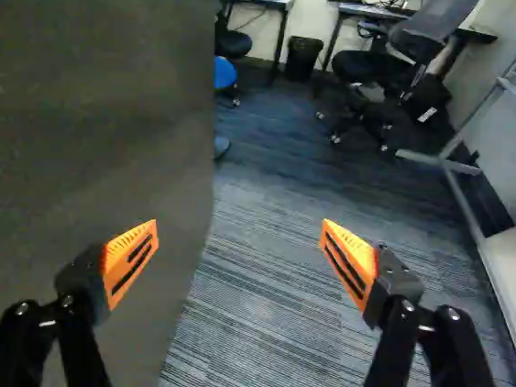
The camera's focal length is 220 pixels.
- distance from camera to the metal-framed stand: 1.47 m.
- the black bin width (real): 0.33 m.
- the metal-framed stand ↔ the black bin distance: 1.73 m.
